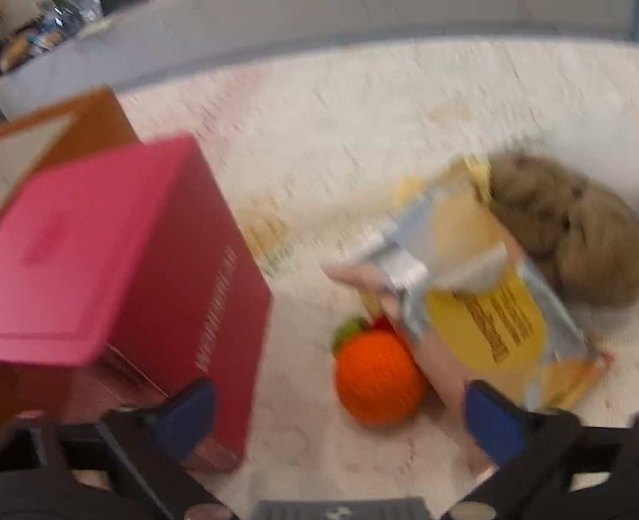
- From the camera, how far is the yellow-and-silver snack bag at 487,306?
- That's 17.6 centimeters.
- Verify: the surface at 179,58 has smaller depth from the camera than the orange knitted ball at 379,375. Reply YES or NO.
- NO.
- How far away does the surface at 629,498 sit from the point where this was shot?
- Around 5.0 centimeters.
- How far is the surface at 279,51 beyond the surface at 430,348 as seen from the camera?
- Around 137.8 centimeters deeper.
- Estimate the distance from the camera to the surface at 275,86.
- Approximately 45.5 centimeters.
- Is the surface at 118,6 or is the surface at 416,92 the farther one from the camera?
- My answer is the surface at 118,6.
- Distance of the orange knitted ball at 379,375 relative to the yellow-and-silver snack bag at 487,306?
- Looks like 5.4 centimeters.
